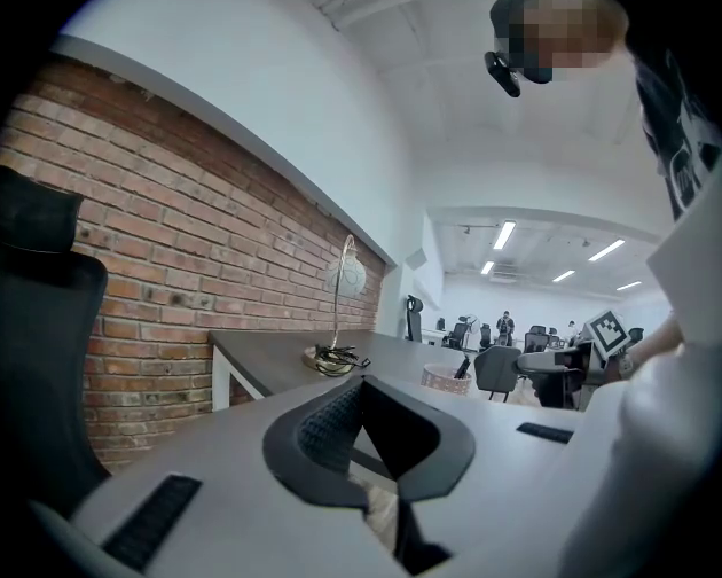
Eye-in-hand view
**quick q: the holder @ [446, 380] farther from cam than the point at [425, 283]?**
nope

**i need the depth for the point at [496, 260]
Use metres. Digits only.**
4.748

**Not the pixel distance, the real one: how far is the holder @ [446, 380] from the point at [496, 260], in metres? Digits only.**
6.313

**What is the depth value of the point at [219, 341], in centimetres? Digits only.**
41.9

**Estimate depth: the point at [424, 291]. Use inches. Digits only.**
130.7

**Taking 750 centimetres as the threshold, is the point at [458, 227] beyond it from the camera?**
nope

